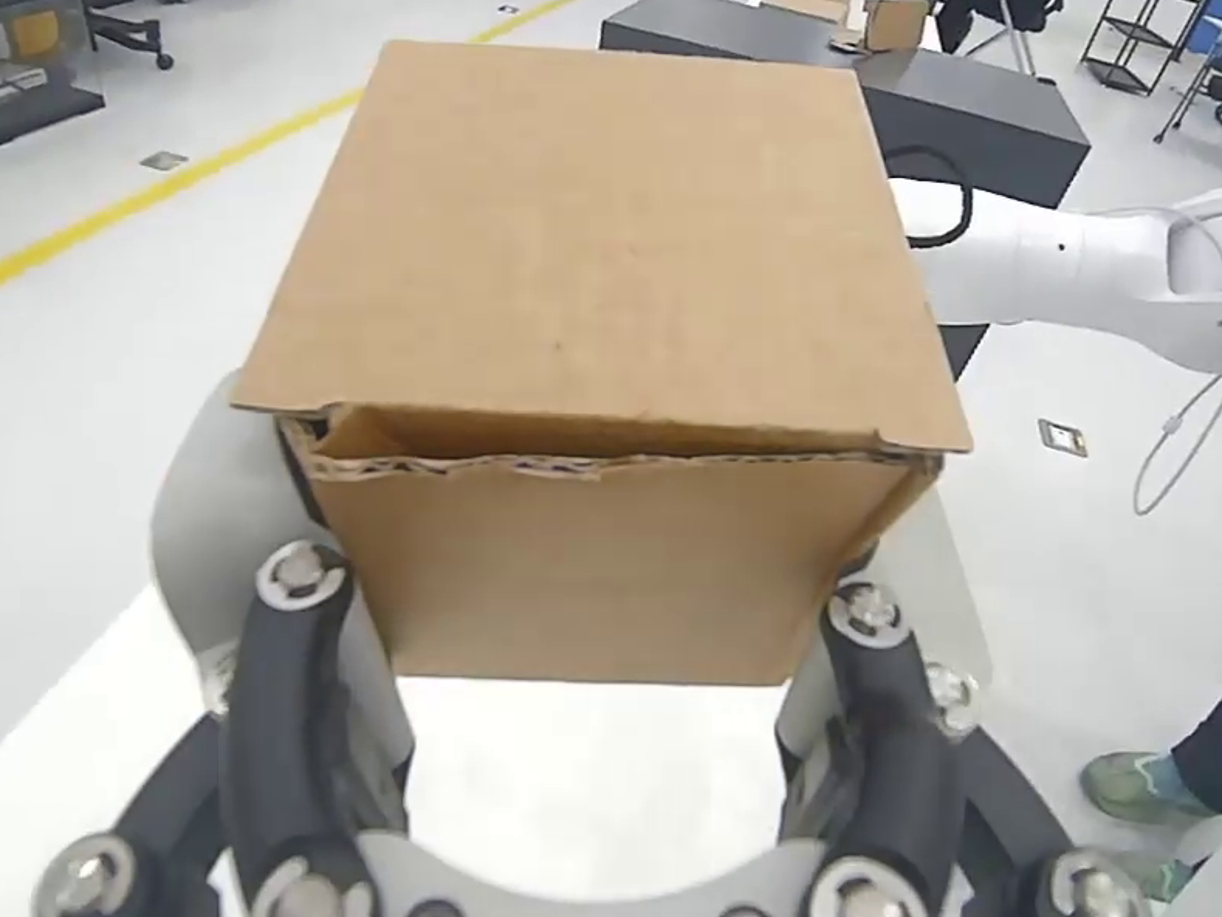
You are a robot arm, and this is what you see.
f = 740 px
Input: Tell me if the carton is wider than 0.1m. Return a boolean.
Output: false
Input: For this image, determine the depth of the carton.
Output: Close to 0.082m.
